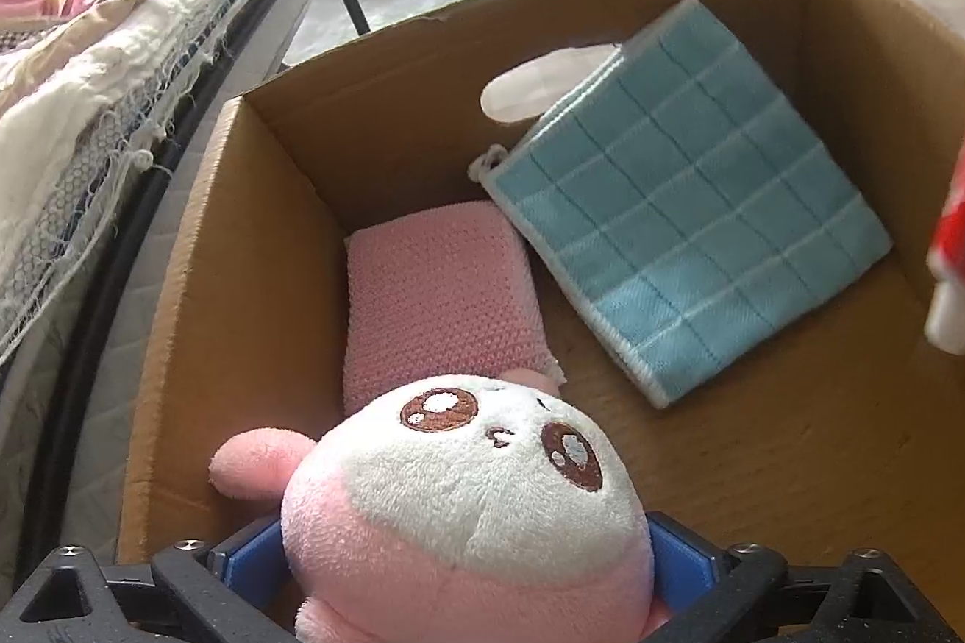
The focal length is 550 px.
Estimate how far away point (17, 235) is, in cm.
26.8
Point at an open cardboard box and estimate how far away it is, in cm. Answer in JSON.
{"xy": [175, 313], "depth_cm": 13.5}
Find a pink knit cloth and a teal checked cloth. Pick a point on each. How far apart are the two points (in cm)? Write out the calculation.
Pink knit cloth: at (440, 297), depth ≈ 21.0 cm
Teal checked cloth: at (684, 211), depth ≈ 21.5 cm
Offset across the image ≈ 11.0 cm
Depth offset = 21.5 - 21.0 = 0.5 cm
Total distance = sqrt(offset across the image^2 + depth offset^2) = sqrt(11.0^2 + 0.5^2) = 11.0 cm
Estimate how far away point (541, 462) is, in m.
0.102
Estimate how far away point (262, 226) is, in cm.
19.0
